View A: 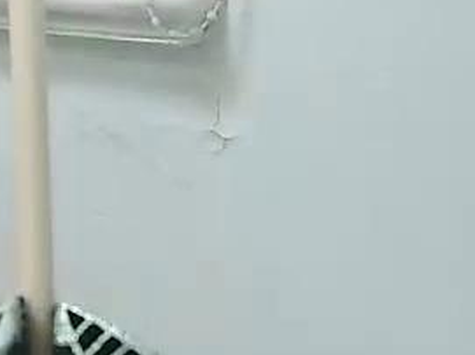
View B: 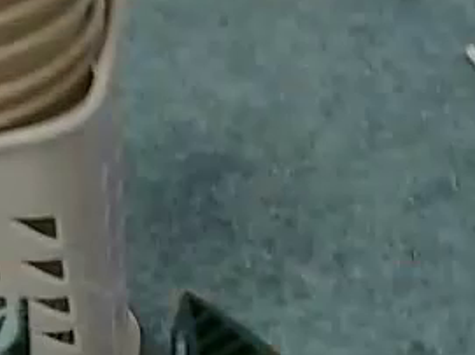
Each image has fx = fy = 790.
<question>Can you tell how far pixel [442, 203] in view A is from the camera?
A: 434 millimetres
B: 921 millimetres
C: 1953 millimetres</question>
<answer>A</answer>
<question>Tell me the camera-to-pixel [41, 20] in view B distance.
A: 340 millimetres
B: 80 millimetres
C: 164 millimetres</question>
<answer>C</answer>
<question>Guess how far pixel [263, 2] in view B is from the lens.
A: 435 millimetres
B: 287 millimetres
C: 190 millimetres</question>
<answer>A</answer>
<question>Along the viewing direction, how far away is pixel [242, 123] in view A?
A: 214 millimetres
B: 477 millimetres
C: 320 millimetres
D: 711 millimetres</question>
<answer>B</answer>
